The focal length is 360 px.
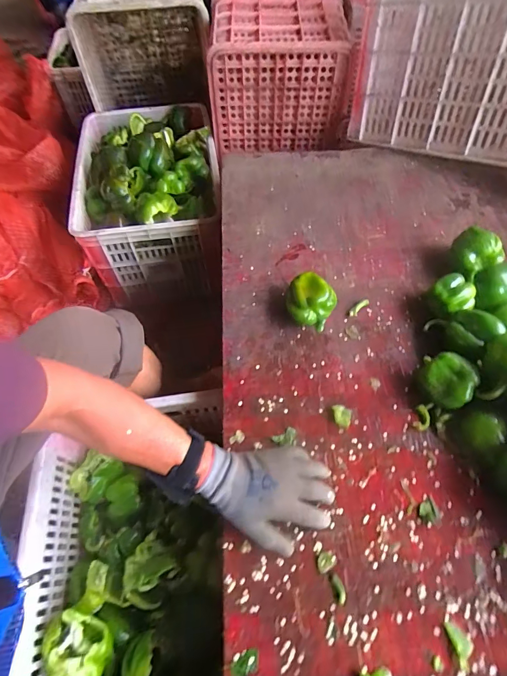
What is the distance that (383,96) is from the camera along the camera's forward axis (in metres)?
0.818

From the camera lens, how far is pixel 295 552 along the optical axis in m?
0.444

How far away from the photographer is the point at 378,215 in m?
0.743

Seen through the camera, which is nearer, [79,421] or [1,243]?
[79,421]

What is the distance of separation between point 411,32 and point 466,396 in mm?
732

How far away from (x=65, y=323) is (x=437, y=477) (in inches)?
22.01

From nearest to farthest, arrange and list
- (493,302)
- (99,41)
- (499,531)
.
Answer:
(499,531) → (493,302) → (99,41)

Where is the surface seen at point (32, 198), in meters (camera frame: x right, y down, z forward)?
(-0.662, -0.417, 1.078)

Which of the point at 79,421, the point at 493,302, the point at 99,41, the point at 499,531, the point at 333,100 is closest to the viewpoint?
the point at 79,421

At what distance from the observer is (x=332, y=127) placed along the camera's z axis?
0.956m

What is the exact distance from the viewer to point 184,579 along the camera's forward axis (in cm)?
51.2

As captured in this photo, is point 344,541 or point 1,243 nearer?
point 344,541

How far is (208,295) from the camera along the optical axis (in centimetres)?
103.2

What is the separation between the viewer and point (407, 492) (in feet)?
1.562

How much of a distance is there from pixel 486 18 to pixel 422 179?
27.2cm

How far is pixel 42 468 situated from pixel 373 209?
2.527 ft

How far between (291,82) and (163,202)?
0.429m

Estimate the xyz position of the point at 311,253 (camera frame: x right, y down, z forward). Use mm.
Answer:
(113, -162, 694)

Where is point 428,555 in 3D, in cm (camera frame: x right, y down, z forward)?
(21.3, 26.5, 43.8)

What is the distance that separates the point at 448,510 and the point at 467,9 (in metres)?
0.855

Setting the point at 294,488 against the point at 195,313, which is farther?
the point at 195,313

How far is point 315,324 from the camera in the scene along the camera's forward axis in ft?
1.992

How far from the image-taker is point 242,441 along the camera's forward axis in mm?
521
